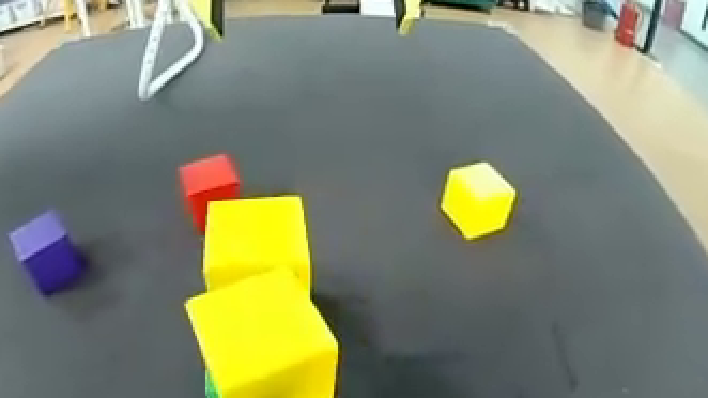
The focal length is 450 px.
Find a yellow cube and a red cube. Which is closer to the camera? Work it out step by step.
Yellow cube: at (270, 349), depth ≈ 10.6 cm
Red cube: at (208, 178), depth ≈ 25.4 cm
Comparison: 10.6 < 25.4
Closer to the camera: yellow cube
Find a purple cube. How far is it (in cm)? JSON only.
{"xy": [41, 242], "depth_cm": 21.9}
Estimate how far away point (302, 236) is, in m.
0.13
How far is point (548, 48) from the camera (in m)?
2.65
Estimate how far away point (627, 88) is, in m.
2.28
